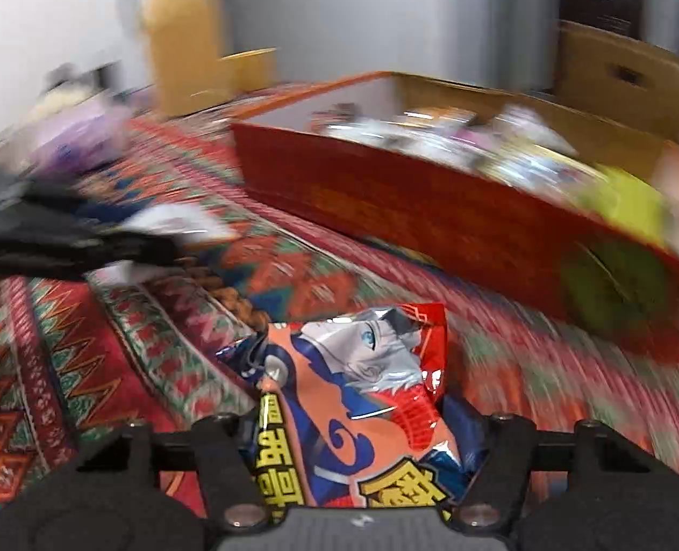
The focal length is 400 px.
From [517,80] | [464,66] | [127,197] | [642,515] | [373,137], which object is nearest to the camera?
[642,515]

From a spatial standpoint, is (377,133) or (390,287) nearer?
(390,287)

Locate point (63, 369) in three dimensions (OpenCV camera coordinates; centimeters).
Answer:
(-17.4, 5.5, 20.1)

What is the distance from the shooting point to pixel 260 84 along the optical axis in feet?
2.358

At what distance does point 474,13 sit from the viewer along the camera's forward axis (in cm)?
251.9

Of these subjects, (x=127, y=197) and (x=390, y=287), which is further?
(x=127, y=197)

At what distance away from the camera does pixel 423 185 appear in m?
0.211

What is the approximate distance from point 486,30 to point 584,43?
2562 millimetres

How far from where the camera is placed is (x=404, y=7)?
2.265m

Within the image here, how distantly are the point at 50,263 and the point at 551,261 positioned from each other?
0.808 feet

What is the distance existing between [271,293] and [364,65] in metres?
2.998

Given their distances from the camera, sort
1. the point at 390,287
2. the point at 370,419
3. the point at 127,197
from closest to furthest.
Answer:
the point at 370,419, the point at 390,287, the point at 127,197

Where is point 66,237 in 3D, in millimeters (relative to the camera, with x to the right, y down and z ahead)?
(-127, -20, 154)

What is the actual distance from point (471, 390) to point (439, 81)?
341 millimetres

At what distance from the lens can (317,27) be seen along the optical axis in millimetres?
2795

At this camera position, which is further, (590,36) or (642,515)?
(590,36)

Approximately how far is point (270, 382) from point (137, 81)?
283.4cm

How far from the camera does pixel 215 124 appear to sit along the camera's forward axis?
1.801ft

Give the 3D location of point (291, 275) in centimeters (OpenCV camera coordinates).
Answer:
(-3.1, 0.0, 25.4)

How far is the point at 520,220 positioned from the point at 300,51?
3.473 meters

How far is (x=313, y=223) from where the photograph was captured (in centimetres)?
29.9

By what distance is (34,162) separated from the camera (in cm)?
38.3

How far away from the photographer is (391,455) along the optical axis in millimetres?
110
